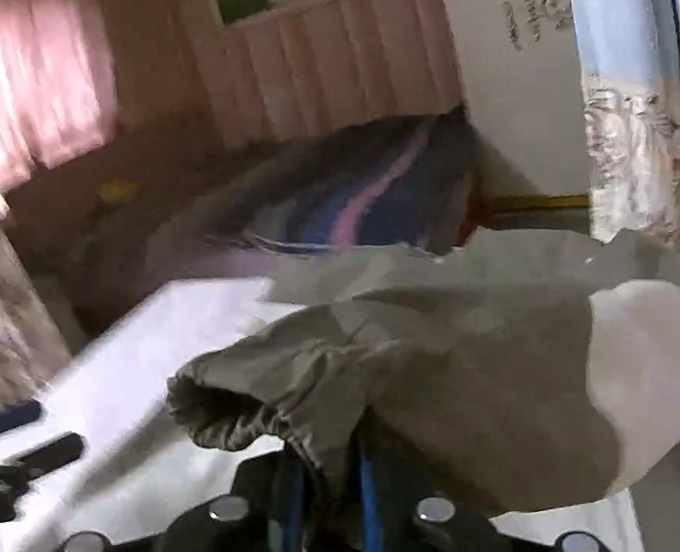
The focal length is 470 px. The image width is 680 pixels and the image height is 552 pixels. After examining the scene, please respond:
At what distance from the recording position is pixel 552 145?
239.7 centimetres

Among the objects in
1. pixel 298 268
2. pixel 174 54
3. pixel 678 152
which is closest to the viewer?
pixel 678 152

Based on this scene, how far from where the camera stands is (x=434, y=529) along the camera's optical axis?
2.90 inches

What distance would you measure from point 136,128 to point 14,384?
2361 mm

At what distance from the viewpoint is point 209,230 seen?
1856 millimetres

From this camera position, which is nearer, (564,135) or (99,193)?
(564,135)

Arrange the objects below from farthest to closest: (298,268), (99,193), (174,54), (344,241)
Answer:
(174,54) > (99,193) > (344,241) > (298,268)

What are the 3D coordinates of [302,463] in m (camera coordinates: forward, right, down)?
(0.097, -0.008, 0.041)

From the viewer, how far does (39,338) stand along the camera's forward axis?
4.438 ft

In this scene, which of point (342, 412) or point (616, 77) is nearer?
point (342, 412)

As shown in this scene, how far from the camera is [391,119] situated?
3.115 meters

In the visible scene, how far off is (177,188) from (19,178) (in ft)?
3.391

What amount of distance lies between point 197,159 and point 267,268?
91.34 inches

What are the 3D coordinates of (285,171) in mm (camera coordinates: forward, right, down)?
(2468, -290, -560)

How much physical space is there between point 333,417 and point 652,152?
546 millimetres

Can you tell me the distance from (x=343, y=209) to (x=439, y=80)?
190.0 cm

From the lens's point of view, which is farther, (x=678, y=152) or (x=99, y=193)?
(x=99, y=193)

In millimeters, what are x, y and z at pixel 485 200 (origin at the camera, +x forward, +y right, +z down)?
(2718, 872, -456)

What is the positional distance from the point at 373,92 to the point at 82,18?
2197mm

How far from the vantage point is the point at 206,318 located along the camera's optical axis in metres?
0.698

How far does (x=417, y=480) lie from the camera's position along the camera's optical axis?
0.297ft

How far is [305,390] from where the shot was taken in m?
0.109

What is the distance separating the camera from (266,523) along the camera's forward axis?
0.079 m
